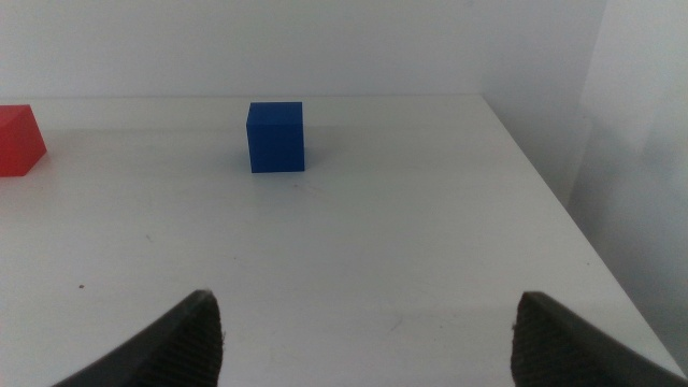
The physical width of the blue cube @ [275, 117] comes out to 2.0 in.
